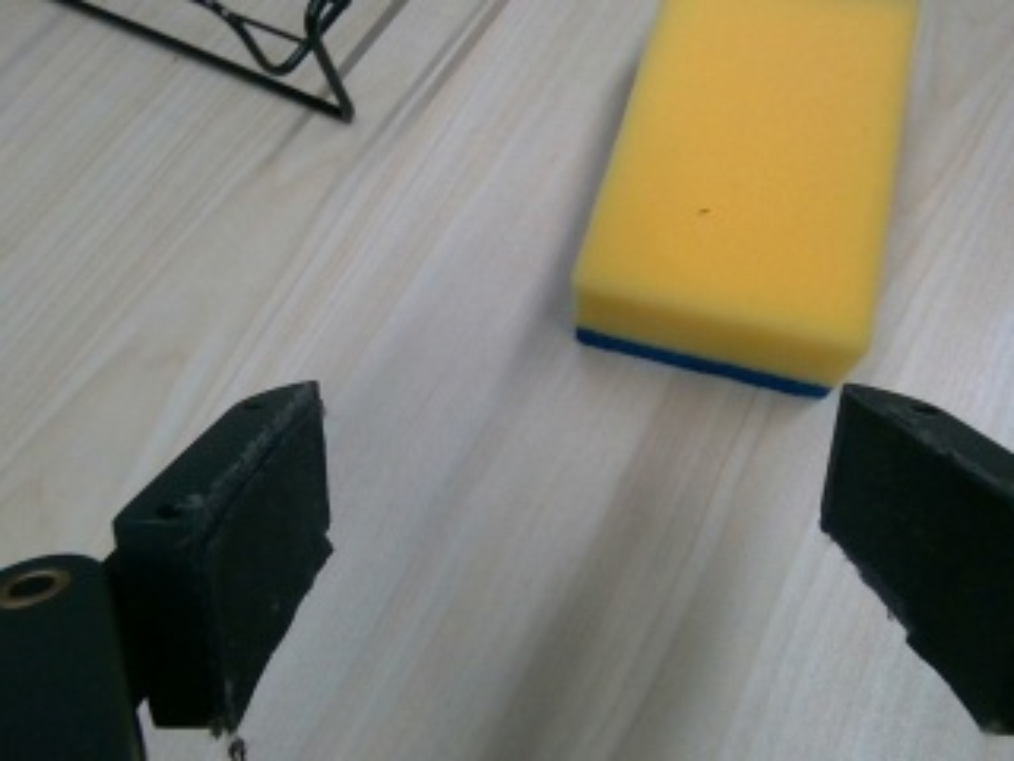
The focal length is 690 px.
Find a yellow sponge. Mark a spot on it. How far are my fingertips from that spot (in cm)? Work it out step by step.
Where the fingertips would meet: at (575, 426), depth ≈ 11.4 cm
Yellow sponge: at (727, 264), depth ≈ 16.2 cm
Forward = object depth - fingertip depth = 16.2 - 11.4 = 4.8 cm
Right of the fingertips ≈ 4.0 cm
Down from the fingertips ≈ -3.5 cm
Total distance = √(forward² + right² + down²) = √(4.8² + 4.0² + (-3.5)²) = 7.2 cm
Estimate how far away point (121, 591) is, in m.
0.065
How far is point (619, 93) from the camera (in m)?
0.228
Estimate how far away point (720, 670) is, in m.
0.161
